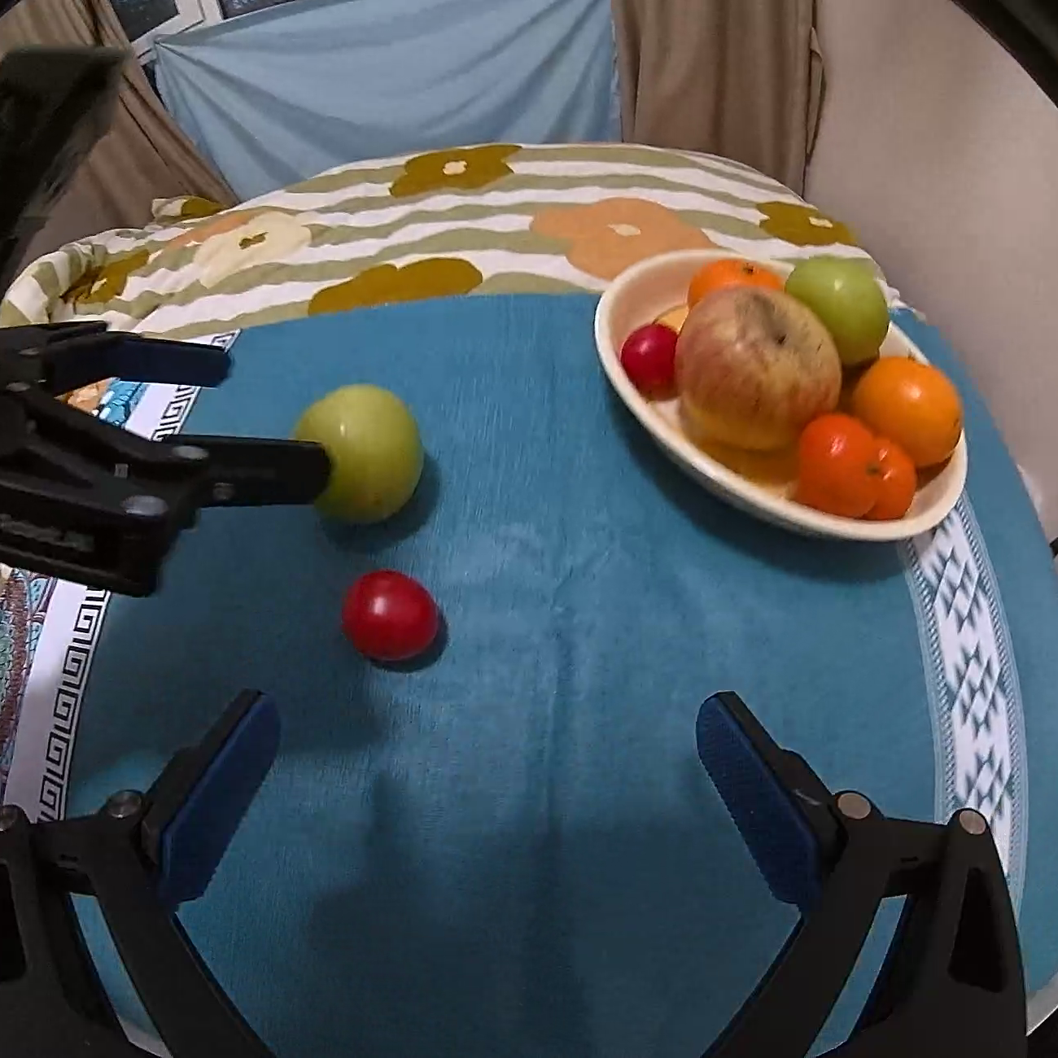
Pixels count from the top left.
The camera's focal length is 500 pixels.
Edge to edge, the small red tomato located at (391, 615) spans 33 mm.
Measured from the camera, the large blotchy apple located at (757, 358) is 149 mm away.
